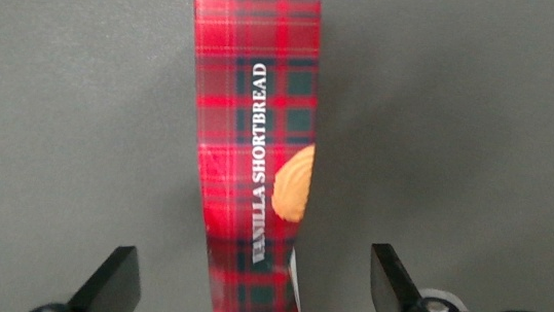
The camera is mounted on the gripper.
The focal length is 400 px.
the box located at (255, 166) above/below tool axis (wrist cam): Up by 4 centimeters
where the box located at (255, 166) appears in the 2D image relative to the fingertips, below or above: Above
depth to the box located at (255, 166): 14 centimeters
